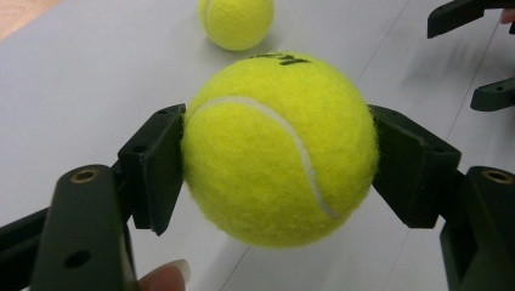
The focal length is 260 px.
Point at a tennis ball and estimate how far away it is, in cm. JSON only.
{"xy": [279, 144], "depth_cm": 7.7}
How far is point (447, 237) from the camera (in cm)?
7.4
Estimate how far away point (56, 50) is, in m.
0.247
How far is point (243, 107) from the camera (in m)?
0.080
